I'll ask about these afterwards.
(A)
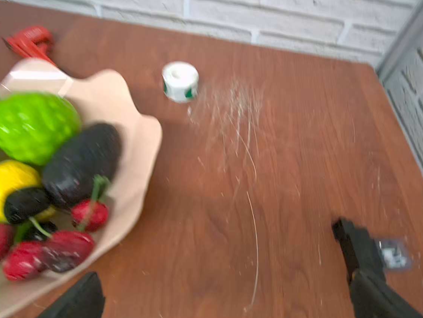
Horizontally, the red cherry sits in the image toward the left.
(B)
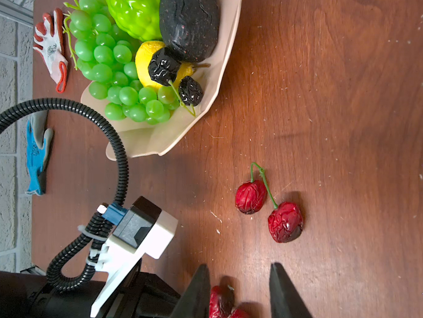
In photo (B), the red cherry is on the right.
